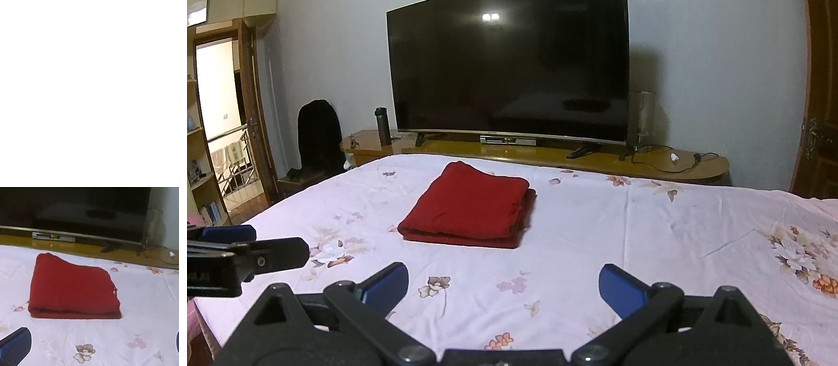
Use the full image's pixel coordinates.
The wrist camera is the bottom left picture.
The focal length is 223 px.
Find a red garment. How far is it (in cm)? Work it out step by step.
Position in the image: (71, 289)
Opposite edges: (30, 285), (116, 287)
Apparent size = √((116 − 30)² + (287 − 285)²) = 86 px
True size ≈ 23.0 cm
Distance from the camera = focal length × true size ÷ apparent size = 223 × 23.0 ÷ 86 = 59.6 cm
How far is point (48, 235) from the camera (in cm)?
128.0
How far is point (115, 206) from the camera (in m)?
1.215
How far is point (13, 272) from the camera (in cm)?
67.4
